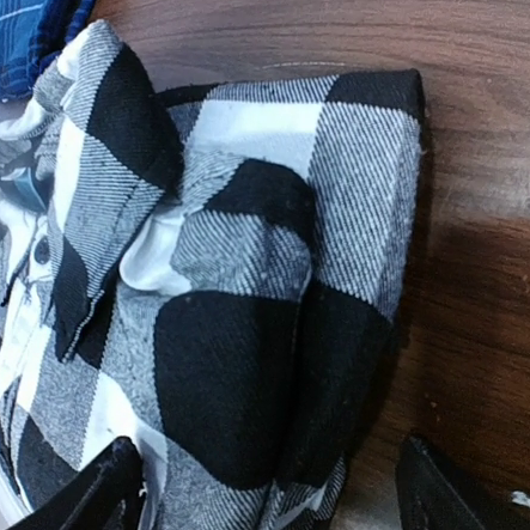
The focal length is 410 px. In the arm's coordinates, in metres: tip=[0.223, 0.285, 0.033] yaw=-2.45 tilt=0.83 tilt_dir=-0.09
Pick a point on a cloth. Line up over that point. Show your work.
Cloth: pixel (194, 304)
Where the gripper would land: (269, 462)
Offset right in the image ~ 0.001 m
Offset up in the image ~ 0.041 m
Image right, in the arm's axes = (cos(yaw), sin(yaw)) = (cos(-2.45), sin(-2.45)) = (-0.770, -0.638)
Image up, in the arm's axes = (-sin(yaw), cos(yaw)) = (0.638, -0.770)
Move = offset right * image right + offset up * image up = 0.001 * (-0.770, -0.638) + 0.041 * (0.638, -0.770) = (0.025, -0.032) m
Goal = tip + move = (0.223, 0.285) + (0.025, -0.032) = (0.248, 0.253) m
Length of the move = sqrt(0.025**2 + (-0.032)**2) = 0.041 m
Lined up already (within 0.02 m)? 0.041 >= 0.02, so no
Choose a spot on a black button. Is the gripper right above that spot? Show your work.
Black button: pixel (40, 260)
Where the gripper would land: (269, 462)
Offset right in the image ~ -0.098 m
Offset up in the image ~ 0.056 m
Image right, in the arm's axes = (cos(yaw), sin(yaw)) = (cos(-2.45), sin(-2.45)) = (-0.770, -0.638)
Image up, in the arm's axes = (-sin(yaw), cos(yaw)) = (0.638, -0.770)
Move = offset right * image right + offset up * image up = -0.098 * (-0.770, -0.638) + 0.056 * (0.638, -0.770) = (0.111, 0.019) m
Goal = tip + move = (0.223, 0.285) + (0.111, 0.019) = (0.334, 0.304) m
Length of the move = sqrt(0.111**2 + 0.019**2) = 0.113 m
Lined up (within 0.02 m)? 0.113 >= 0.02, so no
